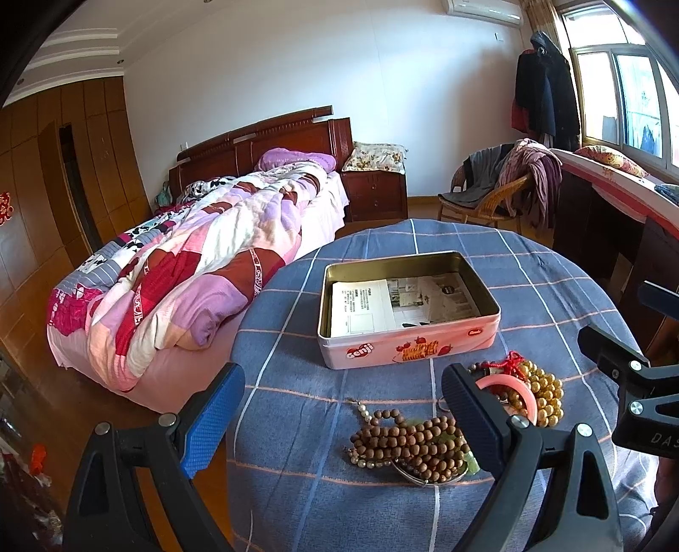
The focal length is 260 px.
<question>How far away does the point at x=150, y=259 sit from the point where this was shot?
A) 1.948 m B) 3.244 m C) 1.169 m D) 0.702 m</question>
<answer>D</answer>
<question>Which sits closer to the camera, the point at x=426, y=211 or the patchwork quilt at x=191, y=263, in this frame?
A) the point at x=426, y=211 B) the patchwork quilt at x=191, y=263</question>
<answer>B</answer>
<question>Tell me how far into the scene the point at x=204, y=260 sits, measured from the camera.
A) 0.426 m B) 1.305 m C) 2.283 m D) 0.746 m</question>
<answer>D</answer>
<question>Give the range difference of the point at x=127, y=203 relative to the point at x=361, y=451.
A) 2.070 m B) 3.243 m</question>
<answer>A</answer>
